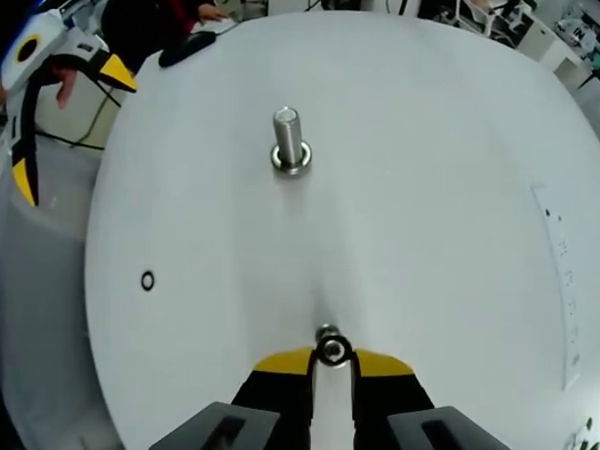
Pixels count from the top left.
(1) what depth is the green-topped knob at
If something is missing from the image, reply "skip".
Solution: skip
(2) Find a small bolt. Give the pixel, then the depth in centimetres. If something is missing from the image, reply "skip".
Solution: column 332, row 345, 11.8 cm
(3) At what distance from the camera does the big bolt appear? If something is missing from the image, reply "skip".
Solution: 17.4 cm from the camera.
